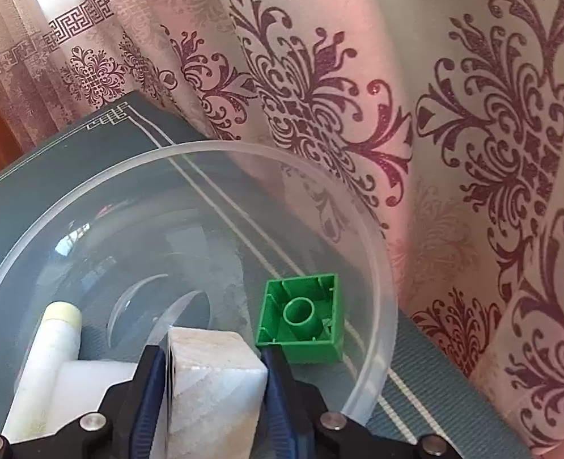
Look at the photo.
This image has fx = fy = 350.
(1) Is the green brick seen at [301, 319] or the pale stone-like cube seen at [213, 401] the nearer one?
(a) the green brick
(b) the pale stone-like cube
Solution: b
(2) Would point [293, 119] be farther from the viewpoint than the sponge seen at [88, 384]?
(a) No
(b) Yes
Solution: b
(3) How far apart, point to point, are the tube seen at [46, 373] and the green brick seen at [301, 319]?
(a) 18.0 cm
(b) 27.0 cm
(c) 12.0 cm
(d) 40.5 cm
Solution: c
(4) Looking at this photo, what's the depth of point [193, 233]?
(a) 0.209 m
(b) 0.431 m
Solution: a
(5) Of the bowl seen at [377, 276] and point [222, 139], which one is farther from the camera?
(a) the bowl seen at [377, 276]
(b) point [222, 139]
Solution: b
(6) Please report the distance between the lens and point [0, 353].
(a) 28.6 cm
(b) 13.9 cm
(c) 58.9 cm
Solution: b
